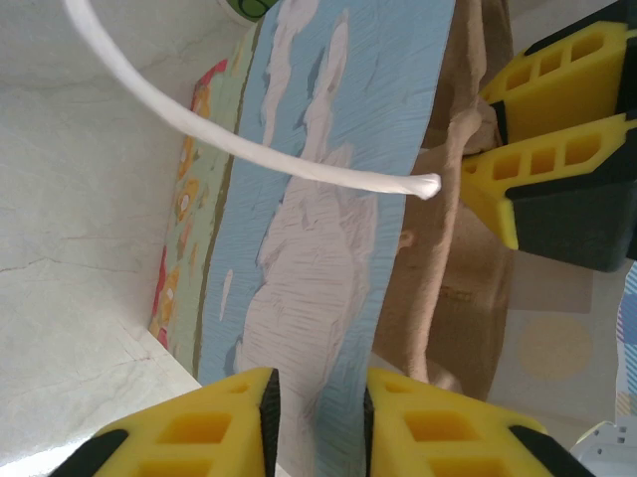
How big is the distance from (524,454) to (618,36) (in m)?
0.140

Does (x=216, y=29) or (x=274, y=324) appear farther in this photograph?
(x=216, y=29)

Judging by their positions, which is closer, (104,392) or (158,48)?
(104,392)

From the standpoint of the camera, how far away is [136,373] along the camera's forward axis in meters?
0.293

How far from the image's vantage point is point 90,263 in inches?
11.01

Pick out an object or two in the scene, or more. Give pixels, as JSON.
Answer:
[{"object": "paper bag", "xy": [470, 288]}]

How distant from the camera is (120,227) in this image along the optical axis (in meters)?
0.292

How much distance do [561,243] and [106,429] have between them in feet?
0.475

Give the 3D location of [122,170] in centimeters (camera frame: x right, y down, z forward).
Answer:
(-14.4, -5.3, 29.5)

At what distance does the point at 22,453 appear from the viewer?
9.92 inches

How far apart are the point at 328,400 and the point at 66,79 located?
0.988 ft

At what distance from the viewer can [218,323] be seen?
0.528 feet

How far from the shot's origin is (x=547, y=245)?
0.141m

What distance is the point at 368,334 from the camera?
83 millimetres

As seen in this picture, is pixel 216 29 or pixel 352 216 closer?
pixel 352 216

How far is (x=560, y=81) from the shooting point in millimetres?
139

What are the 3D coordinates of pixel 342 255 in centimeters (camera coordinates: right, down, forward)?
(0.8, 0.4, 9.9)

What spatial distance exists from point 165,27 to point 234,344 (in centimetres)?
29.1
